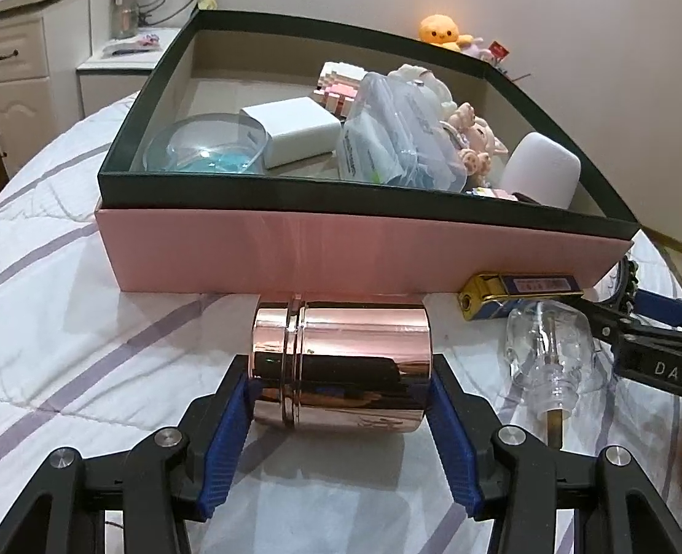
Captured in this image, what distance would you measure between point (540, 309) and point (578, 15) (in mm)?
1554

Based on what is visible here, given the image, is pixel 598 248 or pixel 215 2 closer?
pixel 598 248

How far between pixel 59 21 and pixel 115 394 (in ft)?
3.63

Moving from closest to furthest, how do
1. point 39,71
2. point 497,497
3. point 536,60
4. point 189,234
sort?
point 497,497 → point 189,234 → point 39,71 → point 536,60

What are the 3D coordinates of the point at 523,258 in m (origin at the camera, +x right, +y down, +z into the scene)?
(0.089, -0.009, 0.171)

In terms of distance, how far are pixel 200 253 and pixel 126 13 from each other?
1.33m

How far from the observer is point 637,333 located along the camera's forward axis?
0.15 m

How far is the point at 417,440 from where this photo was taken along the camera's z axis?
0.13m

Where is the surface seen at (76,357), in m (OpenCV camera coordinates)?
(-0.098, 0.031, 0.114)

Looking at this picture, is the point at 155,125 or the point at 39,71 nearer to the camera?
the point at 155,125

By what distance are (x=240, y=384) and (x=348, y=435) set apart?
4.8 cm

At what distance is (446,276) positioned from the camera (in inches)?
6.70

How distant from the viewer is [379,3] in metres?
1.05

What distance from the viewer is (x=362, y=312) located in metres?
0.11

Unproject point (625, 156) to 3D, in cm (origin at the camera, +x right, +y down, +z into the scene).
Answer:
(147.8, -61.1, 148.4)

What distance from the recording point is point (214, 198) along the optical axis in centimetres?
11.6

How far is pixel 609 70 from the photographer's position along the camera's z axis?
1.15 meters

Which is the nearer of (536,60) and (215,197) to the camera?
(215,197)

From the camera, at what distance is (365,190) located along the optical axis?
12.6 centimetres

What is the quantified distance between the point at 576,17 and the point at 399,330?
163.4 cm

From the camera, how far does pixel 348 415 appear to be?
0.352 ft

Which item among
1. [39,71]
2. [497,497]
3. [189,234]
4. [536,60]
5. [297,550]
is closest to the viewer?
[497,497]

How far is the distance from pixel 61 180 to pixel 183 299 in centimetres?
11.4
